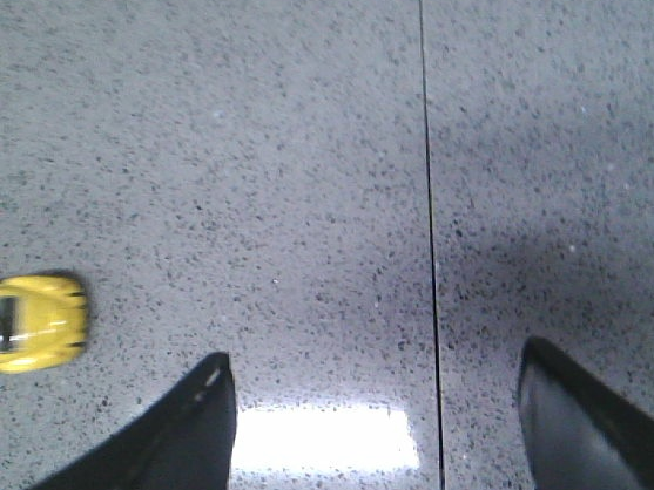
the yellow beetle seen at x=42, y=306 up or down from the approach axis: down
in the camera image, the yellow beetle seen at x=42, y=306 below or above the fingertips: above
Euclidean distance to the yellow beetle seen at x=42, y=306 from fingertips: 23.0 centimeters
